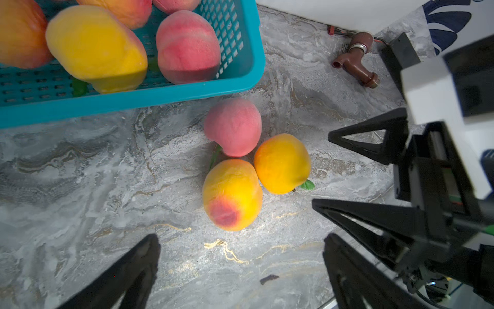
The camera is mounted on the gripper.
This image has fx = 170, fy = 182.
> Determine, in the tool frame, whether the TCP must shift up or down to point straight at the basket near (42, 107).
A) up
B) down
A
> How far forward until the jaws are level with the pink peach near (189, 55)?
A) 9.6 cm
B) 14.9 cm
B
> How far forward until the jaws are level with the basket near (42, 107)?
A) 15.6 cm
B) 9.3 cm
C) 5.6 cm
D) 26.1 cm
C
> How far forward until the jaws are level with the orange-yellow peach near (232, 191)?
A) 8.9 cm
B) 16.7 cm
A
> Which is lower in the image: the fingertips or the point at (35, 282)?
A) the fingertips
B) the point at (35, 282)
B
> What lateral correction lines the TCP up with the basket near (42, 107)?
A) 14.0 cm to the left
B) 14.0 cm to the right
A
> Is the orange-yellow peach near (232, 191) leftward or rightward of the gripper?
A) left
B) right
A
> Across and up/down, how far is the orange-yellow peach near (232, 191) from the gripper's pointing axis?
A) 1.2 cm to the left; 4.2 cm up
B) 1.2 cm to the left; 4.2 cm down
B
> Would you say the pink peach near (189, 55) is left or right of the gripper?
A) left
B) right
A
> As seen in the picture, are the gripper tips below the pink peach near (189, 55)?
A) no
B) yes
B
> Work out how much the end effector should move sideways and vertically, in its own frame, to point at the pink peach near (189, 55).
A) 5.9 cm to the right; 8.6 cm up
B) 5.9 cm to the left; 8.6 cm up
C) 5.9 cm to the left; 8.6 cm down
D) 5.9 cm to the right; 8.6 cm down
B
